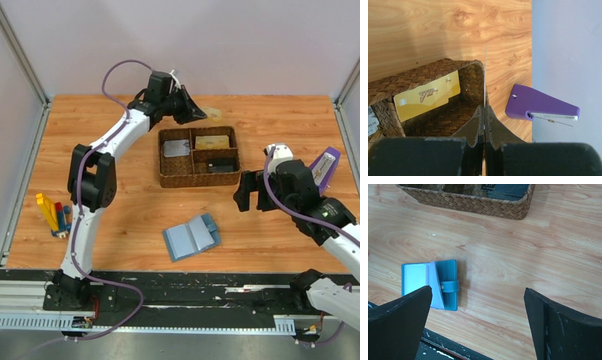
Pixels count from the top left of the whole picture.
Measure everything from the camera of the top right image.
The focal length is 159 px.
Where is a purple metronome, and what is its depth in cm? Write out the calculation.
Location: (540, 104)
Endpoints: (508, 99), (577, 119)
Size in pixels = sqrt((577 - 508)^2 + (119 - 99)^2) = 72 px
True size ≈ 20.1 cm
Distance from the camera = focal length * true size / size in pixels = 159 * 20.1 / 72 = 44.4 cm
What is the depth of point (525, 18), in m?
0.537
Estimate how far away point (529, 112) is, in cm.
48.5
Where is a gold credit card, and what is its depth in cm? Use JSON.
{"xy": [427, 95], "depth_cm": 23.9}
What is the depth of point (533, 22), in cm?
62.4
